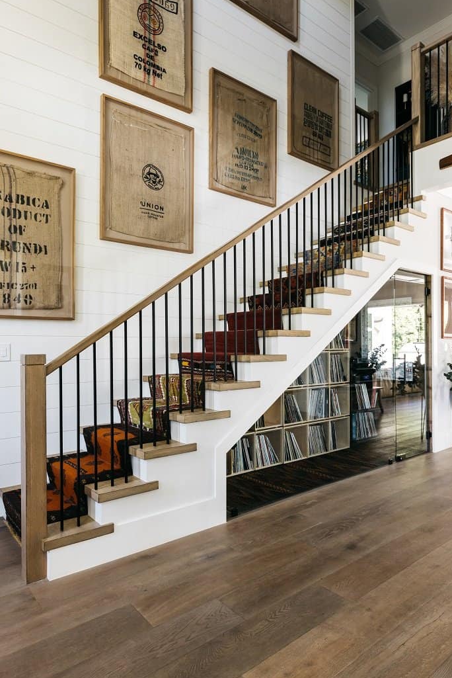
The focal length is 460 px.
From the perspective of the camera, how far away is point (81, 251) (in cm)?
343

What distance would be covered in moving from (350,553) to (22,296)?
262cm

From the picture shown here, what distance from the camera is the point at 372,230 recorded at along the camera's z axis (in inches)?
172

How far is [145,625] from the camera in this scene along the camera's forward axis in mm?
1888

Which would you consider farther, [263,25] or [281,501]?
[263,25]

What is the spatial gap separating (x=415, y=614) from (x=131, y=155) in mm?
3534

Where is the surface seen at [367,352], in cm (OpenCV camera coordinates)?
(145, 14, 466)

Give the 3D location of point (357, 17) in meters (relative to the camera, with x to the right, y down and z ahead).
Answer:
(1.93, -4.70, 6.73)

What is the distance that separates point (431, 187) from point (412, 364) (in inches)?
71.4

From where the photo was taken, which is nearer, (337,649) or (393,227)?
(337,649)

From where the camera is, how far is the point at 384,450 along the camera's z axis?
14.9ft

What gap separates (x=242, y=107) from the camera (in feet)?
14.9

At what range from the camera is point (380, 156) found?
7.20m

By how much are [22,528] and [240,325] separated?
7.26ft

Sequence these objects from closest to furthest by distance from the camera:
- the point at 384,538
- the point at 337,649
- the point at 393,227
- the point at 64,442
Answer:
the point at 337,649
the point at 384,538
the point at 64,442
the point at 393,227

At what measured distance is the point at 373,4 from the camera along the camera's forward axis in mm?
6570

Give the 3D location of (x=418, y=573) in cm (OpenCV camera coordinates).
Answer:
(98, 119, 230)

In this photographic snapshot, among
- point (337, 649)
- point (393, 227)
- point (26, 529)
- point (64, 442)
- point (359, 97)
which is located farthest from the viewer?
point (359, 97)

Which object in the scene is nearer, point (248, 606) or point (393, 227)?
point (248, 606)

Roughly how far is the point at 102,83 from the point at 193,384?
2462 millimetres

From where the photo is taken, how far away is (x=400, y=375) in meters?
4.63

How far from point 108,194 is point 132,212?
9.1 inches

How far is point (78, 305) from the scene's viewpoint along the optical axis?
3410mm
